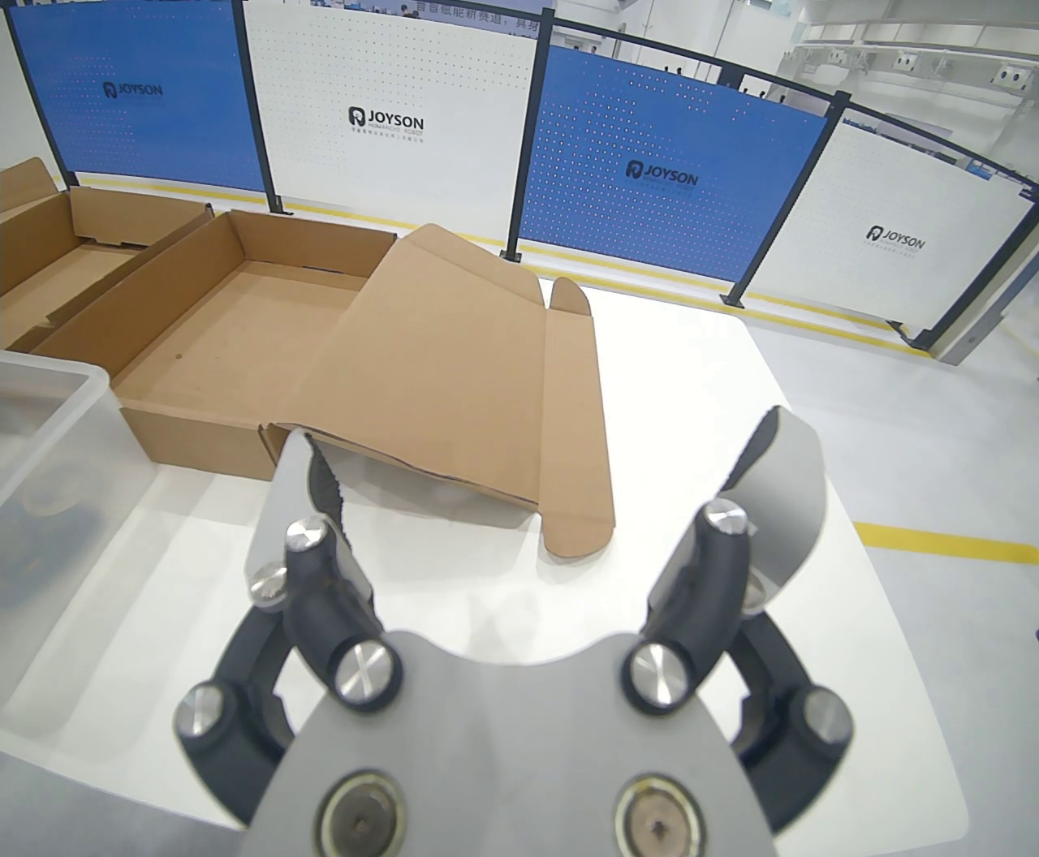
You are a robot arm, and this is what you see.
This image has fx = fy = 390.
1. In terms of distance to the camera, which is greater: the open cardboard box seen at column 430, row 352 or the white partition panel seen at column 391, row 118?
white partition panel
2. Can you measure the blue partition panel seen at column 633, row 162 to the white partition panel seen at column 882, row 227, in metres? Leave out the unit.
1.444
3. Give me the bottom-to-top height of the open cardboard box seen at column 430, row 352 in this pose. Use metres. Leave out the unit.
0.067
